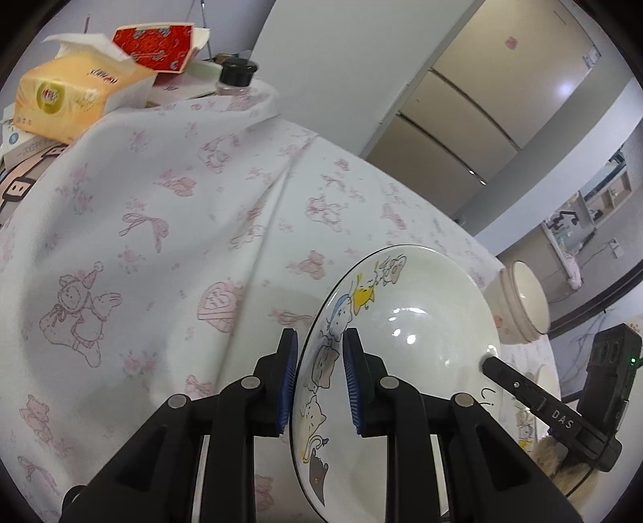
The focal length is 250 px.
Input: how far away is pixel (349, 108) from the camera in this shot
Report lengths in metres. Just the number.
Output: 1.238
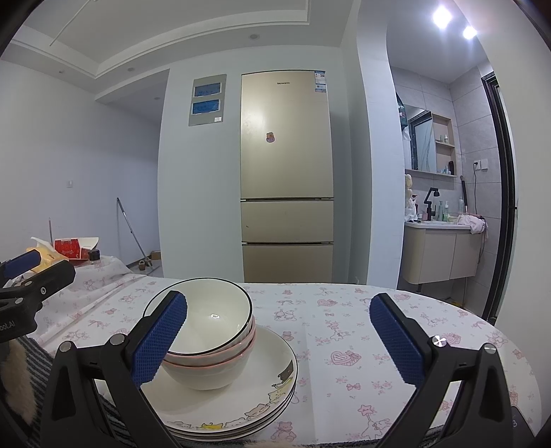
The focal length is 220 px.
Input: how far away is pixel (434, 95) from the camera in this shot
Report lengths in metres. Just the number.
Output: 1.470
